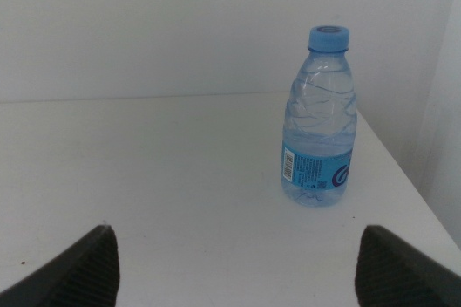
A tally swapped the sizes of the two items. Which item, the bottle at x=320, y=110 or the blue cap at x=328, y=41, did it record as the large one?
the blue cap
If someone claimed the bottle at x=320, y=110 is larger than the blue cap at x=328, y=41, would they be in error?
no
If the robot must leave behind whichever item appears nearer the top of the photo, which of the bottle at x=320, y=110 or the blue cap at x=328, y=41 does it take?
the bottle
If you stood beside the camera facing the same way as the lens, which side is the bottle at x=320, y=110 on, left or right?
right
